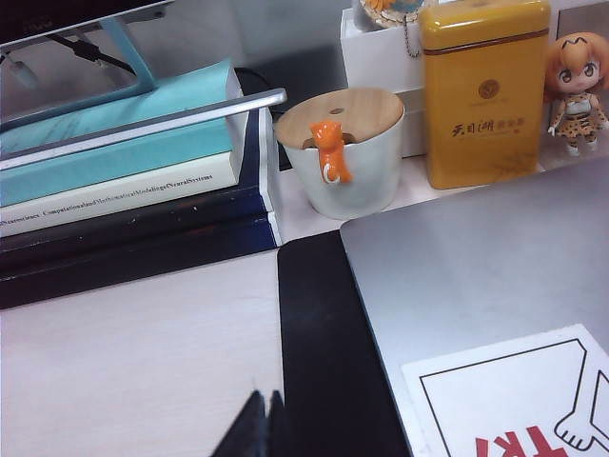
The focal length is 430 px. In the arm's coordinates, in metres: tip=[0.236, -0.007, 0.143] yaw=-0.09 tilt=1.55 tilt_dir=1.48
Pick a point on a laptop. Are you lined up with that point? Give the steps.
Laptop: at (476, 267)
Where the gripper would land if it went straight down: below the picture
Error right in the picture ≈ 0.086 m
Error up in the picture ≈ 0.148 m
Picture right, in the arm's axes = (cos(yaw), sin(yaw)) = (cos(-0.09), sin(-0.09)) = (0.996, -0.090)
Picture up, in the arm's axes = (-sin(yaw), cos(yaw)) = (0.090, 0.996)
Move = error right × picture right + error up × picture up = 0.086 × (0.996, -0.090) + 0.148 × (0.090, 0.996) = (0.099, 0.140) m
Target = tip + move = (0.236, -0.007) + (0.099, 0.140) = (0.335, 0.133) m
Distance to move = √(0.099² + 0.140²) = 0.171 m
Lined up (within 0.02 m)? 0.171 ≥ 0.02, so no
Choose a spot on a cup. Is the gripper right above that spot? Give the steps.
Cup: at (343, 158)
Where the gripper would land if it went straight down: below the picture
Error right in the picture ≈ 0.019 m
Error up in the picture ≈ 0.229 m
Picture right, in the arm's axes = (cos(yaw), sin(yaw)) = (cos(-0.09), sin(-0.09)) = (0.996, -0.090)
Picture up, in the arm's axes = (-sin(yaw), cos(yaw)) = (0.090, 0.996)
Move = error right × picture right + error up × picture up = 0.019 × (0.996, -0.090) + 0.229 × (0.090, 0.996) = (0.040, 0.226) m
Target = tip + move = (0.236, -0.007) + (0.040, 0.226) = (0.276, 0.219) m
Distance to move = √(0.040² + 0.226²) = 0.230 m
Lined up (within 0.02 m)? 0.230 ≥ 0.02, so no
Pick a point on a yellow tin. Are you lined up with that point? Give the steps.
Yellow tin: at (482, 90)
Where the gripper would land if it went straight down: below the picture
Error right in the picture ≈ 0.127 m
Error up in the picture ≈ 0.264 m
Picture right, in the arm's axes = (cos(yaw), sin(yaw)) = (cos(-0.09), sin(-0.09)) = (0.996, -0.090)
Picture up, in the arm's axes = (-sin(yaw), cos(yaw)) = (0.090, 0.996)
Move = error right × picture right + error up × picture up = 0.127 × (0.996, -0.090) + 0.264 × (0.090, 0.996) = (0.150, 0.252) m
Target = tip + move = (0.236, -0.007) + (0.150, 0.252) = (0.386, 0.245) m
Distance to move = √(0.150² + 0.252²) = 0.293 m
Lined up (within 0.02 m)? 0.293 ≥ 0.02, so no
